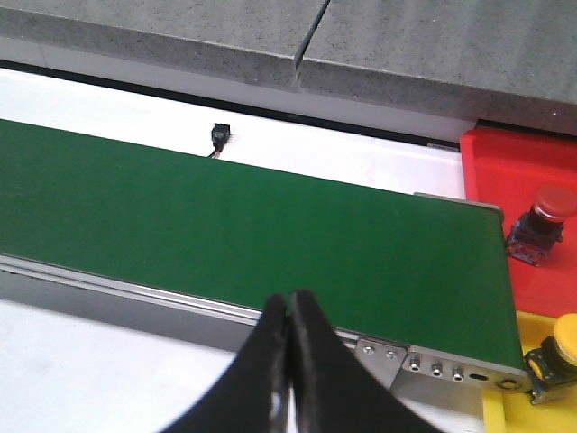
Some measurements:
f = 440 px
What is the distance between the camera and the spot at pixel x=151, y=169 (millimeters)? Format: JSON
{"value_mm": 399}
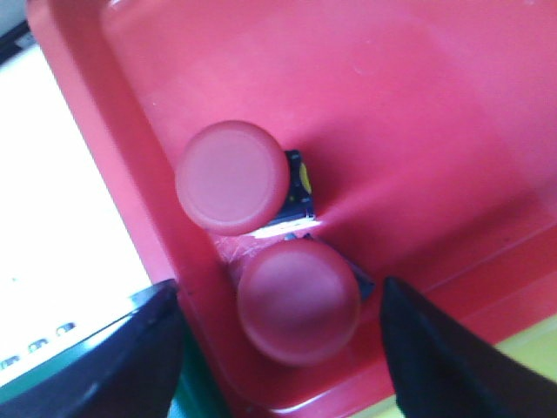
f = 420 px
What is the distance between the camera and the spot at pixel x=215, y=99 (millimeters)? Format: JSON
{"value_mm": 210}
